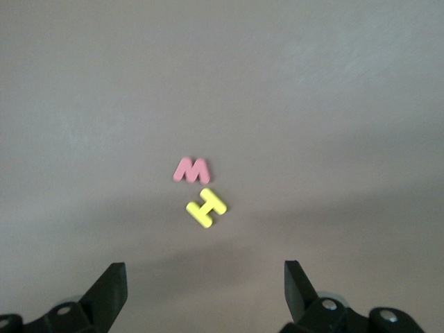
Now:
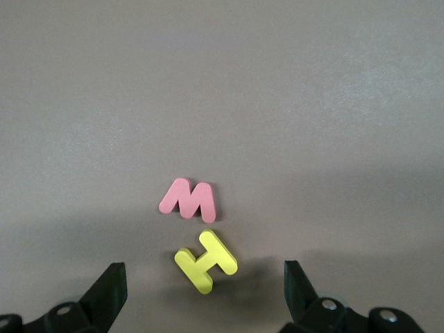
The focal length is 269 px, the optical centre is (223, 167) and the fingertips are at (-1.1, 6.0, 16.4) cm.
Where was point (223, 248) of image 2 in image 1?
[216, 198]
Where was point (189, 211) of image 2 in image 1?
[192, 178]
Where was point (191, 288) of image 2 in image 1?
[197, 226]
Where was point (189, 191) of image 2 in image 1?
[191, 165]
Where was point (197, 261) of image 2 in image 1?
[200, 208]
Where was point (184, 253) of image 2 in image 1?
[191, 204]
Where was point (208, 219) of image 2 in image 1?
[204, 182]
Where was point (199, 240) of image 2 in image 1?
[200, 195]
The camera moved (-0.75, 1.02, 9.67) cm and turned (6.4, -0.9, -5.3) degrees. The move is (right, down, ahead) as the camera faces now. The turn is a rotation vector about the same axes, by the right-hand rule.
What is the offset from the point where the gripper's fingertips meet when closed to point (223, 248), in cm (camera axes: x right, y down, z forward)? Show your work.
Same point in image 1: (216, 198)
Lens distortion: small
Corrected for the turn = (216, 198) rotated by (-6.4, 0.9, 5.3) degrees = (216, 228)
Parallax in y = 228 - 248 = -20 px
Pixels from centre = 228 - 167 = 61 px
Depth = (focal length * move down - pixels from centre * move ahead) / parallax = (269 * 1.02 - 61 * 9.67) / (-20) = (274.38 - 589.87) / (-20) = -315.49 / (-20) = 15.8 cm
Right of the camera = (x - centre x) * depth / focal length = (223 - 223) * 15.8 / 269 = 0.0 cm
Down from the camera = (y - centre y) * depth / focal length = (248 - 167) * 15.8 / 269 = 4.8 cm
From the fingertips = (right, down, depth) - fingertips = (0.0, 4.8, 15.8) - (-1.1, 6.0, 16.4) = (1.1, -1.2, -0.6) cm
Between the fingers? maybe
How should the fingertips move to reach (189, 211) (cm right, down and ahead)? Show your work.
Same point in image 1: (192, 178)
Lens distortion: small
Corrected for the turn = (192, 178) rotated by (-6.4, 0.9, 5.3) degrees = (194, 206)
Parallax in x = 194 - 189 = 5 px, too small to triangulate
Estimated depth: about 16.7 cm
Right of the camera = (x - centre x) * depth / focal length = (189 - 223) * 16.7 / 269 = -2.1 cm
Down from the camera = (y - centre y) * depth / focal length = (211 - 167) * 16.7 / 269 = 2.7 cm
From the fingertips = (right, down, depth) - fingertips = (-2.1, 2.7, 16.7) - (-1.1, 6.0, 16.4) = (-1.0, -3.3, 0.3) cm
Between the fingers? no
